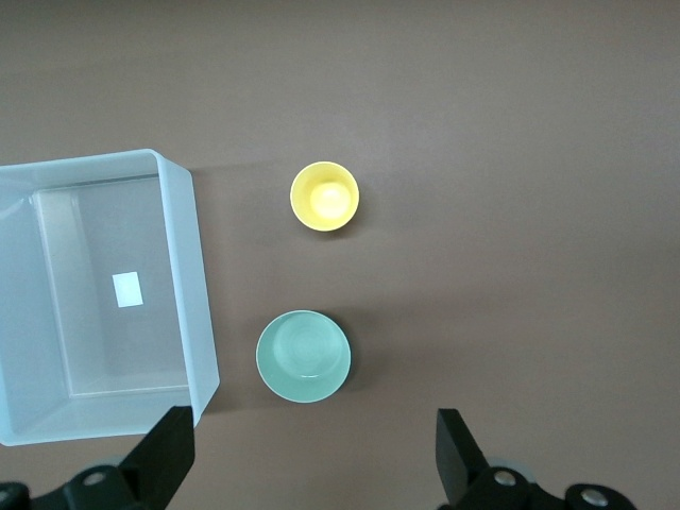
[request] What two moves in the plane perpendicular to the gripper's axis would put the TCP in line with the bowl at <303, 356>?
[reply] The gripper should go 45mm to the left and 105mm down.
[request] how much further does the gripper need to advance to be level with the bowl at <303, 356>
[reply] I'd say 391mm.
